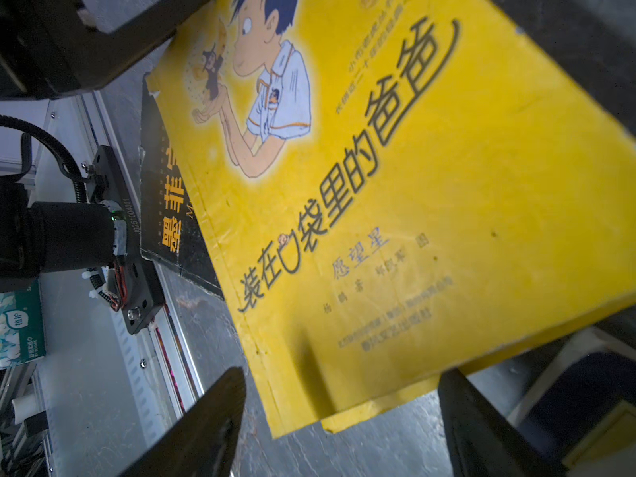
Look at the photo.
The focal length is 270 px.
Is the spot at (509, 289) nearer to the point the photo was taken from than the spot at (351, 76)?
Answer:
yes
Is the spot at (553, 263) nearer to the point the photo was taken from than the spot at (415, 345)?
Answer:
yes
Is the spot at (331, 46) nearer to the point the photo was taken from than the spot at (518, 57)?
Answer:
no
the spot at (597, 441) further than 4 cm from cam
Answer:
yes
